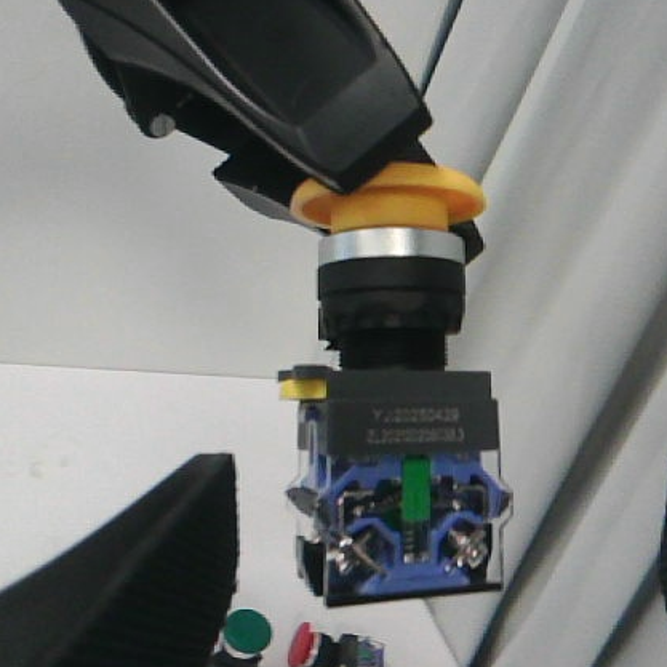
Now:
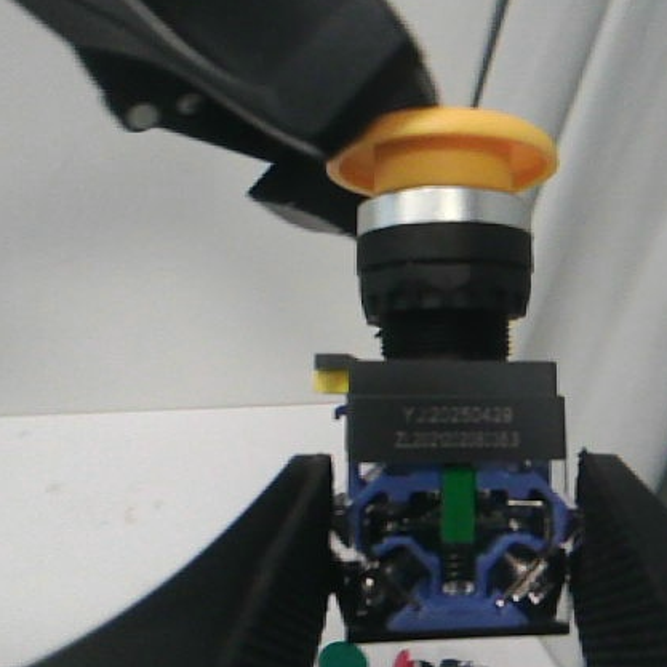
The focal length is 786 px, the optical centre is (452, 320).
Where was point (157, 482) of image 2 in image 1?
[67, 439]
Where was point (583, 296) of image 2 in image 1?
[511, 298]
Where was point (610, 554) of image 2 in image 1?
on the gripper
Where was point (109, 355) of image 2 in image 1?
[27, 307]
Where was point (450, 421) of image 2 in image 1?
moved
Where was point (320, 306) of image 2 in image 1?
[251, 279]
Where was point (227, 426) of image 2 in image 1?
[143, 389]
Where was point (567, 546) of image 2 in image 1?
moved
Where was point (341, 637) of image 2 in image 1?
[246, 605]
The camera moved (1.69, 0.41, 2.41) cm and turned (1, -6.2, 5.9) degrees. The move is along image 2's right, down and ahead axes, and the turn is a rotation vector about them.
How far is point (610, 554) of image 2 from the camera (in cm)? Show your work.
Match in image 1: it moves with the camera, so can't triangulate
Estimated depth ≈ 9.3 cm
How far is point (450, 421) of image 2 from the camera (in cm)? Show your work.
Match in image 1: it moved, so can't triangulate
Estimated depth ≈ 10.8 cm
